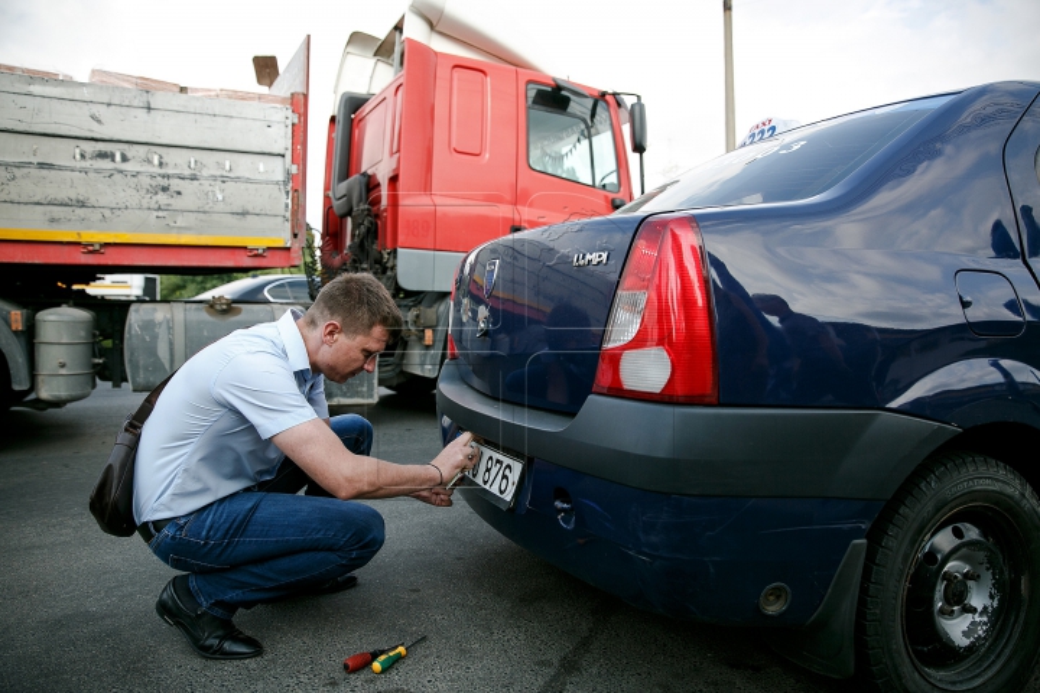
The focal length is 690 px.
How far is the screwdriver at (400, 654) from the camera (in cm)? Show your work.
Opposite edges: (372, 672), (424, 635)
Actual size across the view ≈ 17.6 cm
Size in pixels = sqrt((424 - 372)^2 + (672 - 635)^2) = 64 px
Depth = focal length * actual size / size in pixels = 690 * 17.6 / 64 = 189.8 cm
